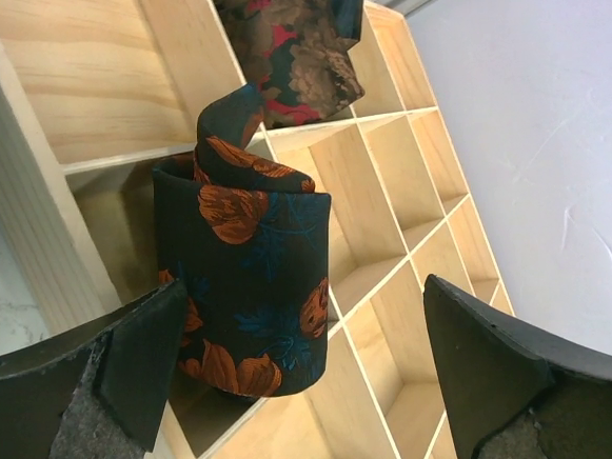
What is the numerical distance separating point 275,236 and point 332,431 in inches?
6.56

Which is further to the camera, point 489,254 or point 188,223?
point 489,254

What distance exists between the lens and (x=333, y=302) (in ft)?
0.729

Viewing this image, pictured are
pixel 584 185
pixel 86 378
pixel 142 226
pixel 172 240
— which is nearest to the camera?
pixel 86 378

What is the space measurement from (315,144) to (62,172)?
21.5 centimetres

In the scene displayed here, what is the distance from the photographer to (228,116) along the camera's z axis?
16.3 cm

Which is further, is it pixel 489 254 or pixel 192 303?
pixel 489 254

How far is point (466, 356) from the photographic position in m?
0.107

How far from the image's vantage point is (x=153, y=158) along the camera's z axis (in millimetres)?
163

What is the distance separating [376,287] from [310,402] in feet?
0.267

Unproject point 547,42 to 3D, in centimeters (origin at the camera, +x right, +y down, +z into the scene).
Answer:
(25.1, -19.4, 42.7)

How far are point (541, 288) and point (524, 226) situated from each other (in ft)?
0.260

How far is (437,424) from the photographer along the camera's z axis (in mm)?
279

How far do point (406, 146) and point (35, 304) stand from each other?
0.330 m

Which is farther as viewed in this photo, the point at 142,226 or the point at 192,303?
the point at 142,226

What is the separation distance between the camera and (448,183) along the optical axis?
48.2 cm

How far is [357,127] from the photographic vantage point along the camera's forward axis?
0.302 meters

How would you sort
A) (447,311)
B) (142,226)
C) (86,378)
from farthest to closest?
(142,226), (447,311), (86,378)

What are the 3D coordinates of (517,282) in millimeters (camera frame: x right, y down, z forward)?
(261, 66, 503)

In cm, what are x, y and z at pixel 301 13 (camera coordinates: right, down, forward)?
(-0.2, -11.6, 22.2)

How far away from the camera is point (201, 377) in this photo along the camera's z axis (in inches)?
5.81

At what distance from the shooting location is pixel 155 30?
0.752 ft

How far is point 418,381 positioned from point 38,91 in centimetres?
31.7
